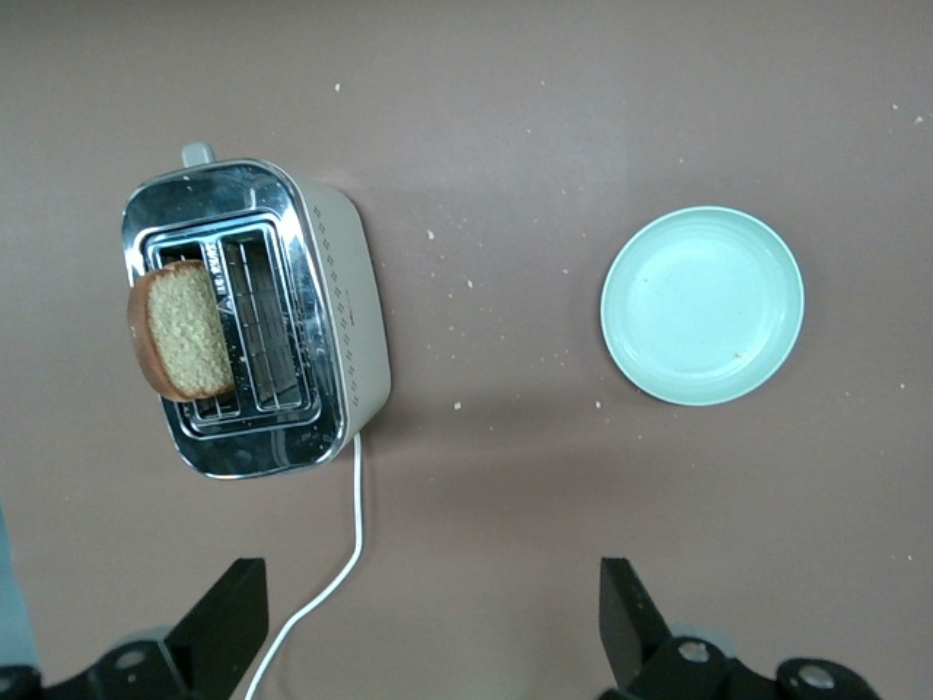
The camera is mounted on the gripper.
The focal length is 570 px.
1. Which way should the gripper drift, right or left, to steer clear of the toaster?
right
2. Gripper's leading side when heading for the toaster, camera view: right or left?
left
